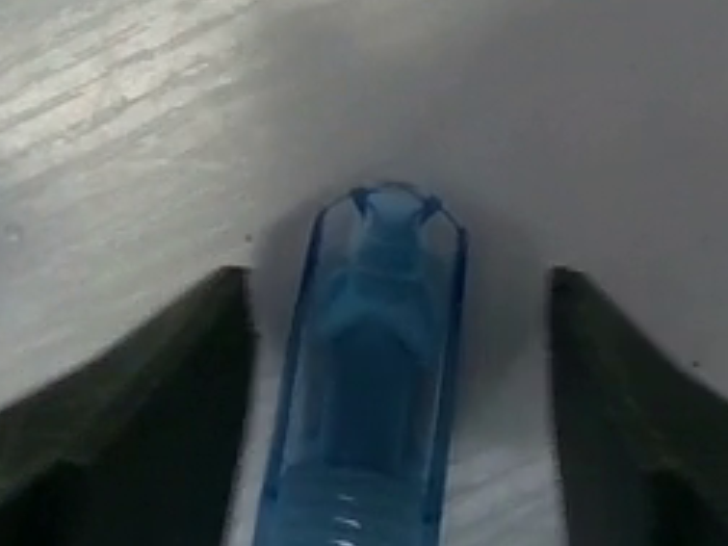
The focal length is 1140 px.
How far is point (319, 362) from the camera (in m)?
0.146
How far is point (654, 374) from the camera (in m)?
0.106
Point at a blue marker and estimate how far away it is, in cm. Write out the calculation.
Location: (348, 524)
Endpoints: (266, 471), (443, 498)
Span in the image = sqrt((443 - 266)^2 + (498 - 471)^2) = 179 px
Physical span ≈ 2.4 cm
Distance = focal length * physical span / span in the image = 1140 * 2.4 / 179 = 15.3 cm
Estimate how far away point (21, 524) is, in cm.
7.1
